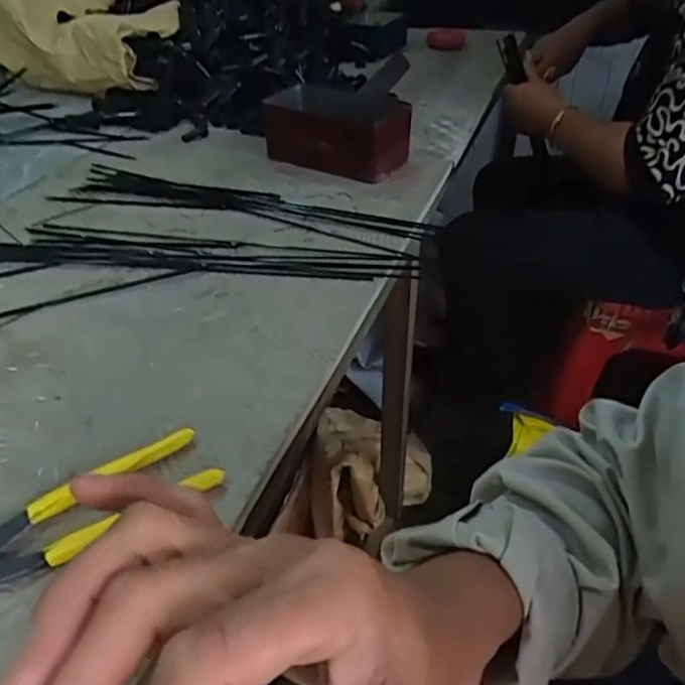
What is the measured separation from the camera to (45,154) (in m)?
0.872

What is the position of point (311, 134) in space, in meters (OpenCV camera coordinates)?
(-0.039, -0.262, 0.767)

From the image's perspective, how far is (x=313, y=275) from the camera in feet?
1.914

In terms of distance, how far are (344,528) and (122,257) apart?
28.20 inches

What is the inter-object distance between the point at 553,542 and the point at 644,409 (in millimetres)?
98

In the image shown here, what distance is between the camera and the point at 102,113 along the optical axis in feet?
3.075

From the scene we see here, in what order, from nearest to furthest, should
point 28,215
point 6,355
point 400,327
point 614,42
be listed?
point 6,355 < point 28,215 < point 400,327 < point 614,42

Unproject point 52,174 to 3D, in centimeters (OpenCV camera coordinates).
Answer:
(-38.4, -22.2, 80.7)

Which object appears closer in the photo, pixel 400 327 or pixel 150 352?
pixel 150 352

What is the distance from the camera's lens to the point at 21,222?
0.699 meters

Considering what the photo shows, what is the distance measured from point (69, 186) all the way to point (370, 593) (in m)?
0.758

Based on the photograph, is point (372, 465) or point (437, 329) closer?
point (372, 465)

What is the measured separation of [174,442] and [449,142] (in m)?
0.636

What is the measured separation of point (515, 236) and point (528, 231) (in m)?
0.038

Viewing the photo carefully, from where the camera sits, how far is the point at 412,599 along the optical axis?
16.8 centimetres

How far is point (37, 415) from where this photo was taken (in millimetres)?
438

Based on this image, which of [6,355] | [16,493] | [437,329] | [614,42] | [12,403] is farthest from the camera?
[437,329]

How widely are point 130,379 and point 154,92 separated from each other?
78.1cm

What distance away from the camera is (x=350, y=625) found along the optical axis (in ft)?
0.482

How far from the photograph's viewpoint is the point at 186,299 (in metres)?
0.556

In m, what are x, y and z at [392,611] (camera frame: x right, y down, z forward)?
(0.013, 0.069, 0.156)

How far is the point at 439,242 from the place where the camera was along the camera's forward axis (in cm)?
114.9

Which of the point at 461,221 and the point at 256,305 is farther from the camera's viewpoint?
the point at 461,221
